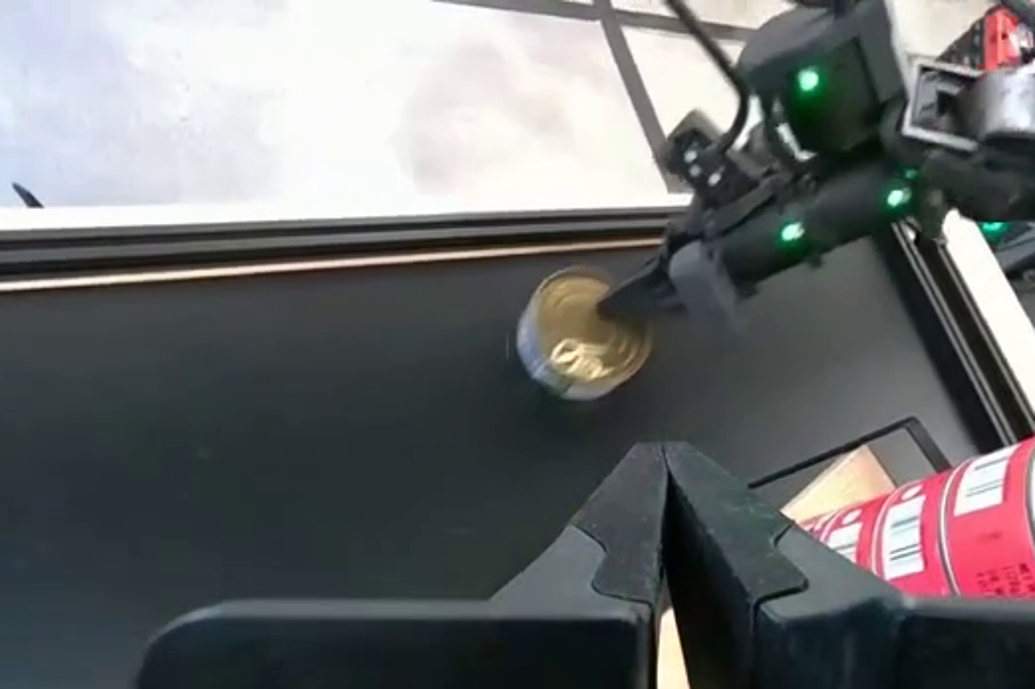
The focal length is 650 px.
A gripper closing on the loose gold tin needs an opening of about 87 mm.
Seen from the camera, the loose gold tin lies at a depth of 442 mm.
